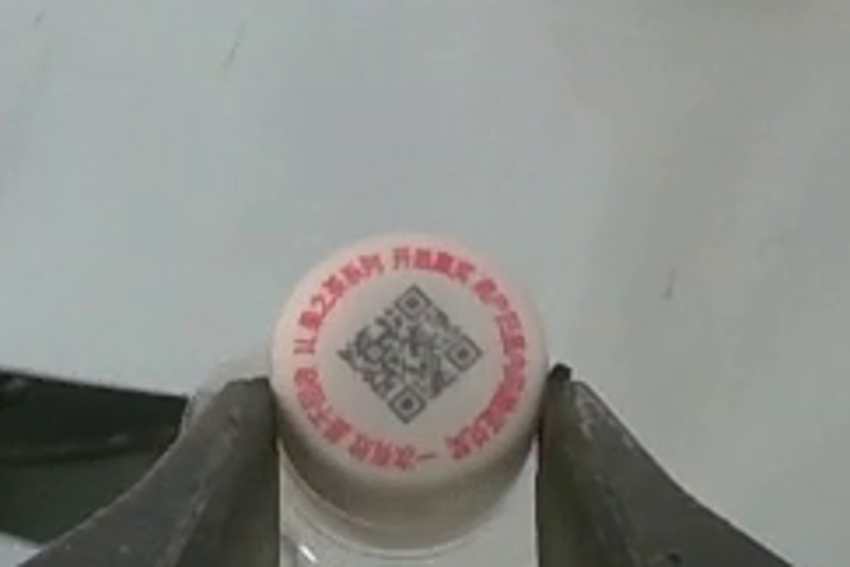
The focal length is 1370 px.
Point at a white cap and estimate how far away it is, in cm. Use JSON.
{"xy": [411, 344], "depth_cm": 13.3}
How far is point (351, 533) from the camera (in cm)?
14.3
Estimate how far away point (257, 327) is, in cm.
51.8
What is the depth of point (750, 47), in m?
0.449
